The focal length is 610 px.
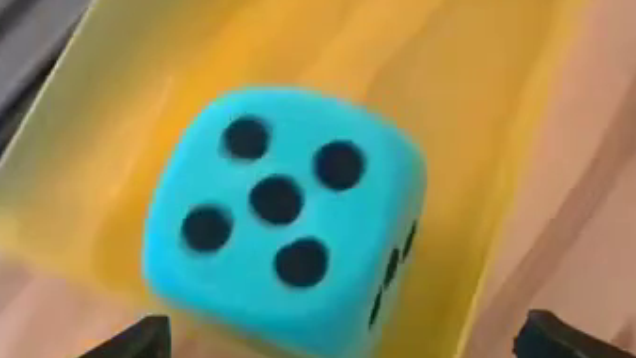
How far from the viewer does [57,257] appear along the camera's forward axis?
25.6 centimetres

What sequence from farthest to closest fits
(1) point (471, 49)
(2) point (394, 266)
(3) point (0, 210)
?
1. (1) point (471, 49)
2. (3) point (0, 210)
3. (2) point (394, 266)

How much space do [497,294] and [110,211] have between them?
0.180 metres

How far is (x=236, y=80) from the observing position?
31.1 cm

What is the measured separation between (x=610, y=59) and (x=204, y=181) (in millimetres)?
195

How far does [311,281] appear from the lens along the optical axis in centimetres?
17.8

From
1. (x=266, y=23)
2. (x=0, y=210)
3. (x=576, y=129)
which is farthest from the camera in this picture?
(x=266, y=23)

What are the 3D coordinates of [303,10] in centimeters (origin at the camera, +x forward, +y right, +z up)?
(32.1, -0.8, 8.6)

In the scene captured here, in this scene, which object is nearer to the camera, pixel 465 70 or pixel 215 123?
pixel 215 123

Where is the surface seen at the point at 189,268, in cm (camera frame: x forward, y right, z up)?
(18.5, -4.0, -2.8)

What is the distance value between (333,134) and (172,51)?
5.99 inches

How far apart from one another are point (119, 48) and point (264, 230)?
14.8 centimetres

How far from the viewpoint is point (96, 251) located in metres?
0.279

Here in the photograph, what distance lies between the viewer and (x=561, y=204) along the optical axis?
0.259 m

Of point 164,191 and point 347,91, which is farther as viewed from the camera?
point 347,91

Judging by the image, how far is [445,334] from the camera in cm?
24.4

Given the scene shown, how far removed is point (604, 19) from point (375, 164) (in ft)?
0.549

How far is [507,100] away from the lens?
282 mm

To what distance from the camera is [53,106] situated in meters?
0.260

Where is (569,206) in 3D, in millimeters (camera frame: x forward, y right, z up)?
(259, 104, -12)

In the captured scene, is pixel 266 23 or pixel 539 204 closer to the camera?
pixel 539 204

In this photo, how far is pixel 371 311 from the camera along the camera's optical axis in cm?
18.7

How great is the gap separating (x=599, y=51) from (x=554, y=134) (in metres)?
0.046
